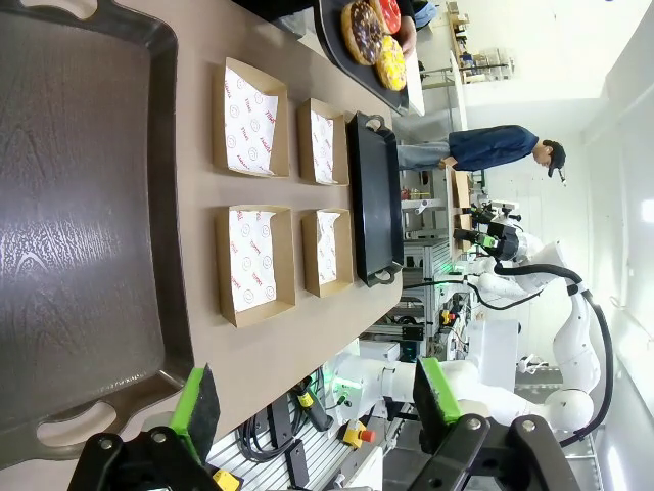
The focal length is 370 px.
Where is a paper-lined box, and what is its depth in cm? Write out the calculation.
Pixel: (319, 281)
Edge pixels: (325, 209), (330, 293)
Apparent size = √((330 - 325)² + (293 - 209)²) = 84 px
True size ≈ 15.4 cm
Depth = focal length × true size / apparent size = 370 × 15.4 / 84 = 67.8 cm
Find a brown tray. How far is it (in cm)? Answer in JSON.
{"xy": [94, 319], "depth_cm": 28.9}
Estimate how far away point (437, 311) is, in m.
2.561
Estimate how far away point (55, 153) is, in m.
0.254
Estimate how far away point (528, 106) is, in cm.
387.3
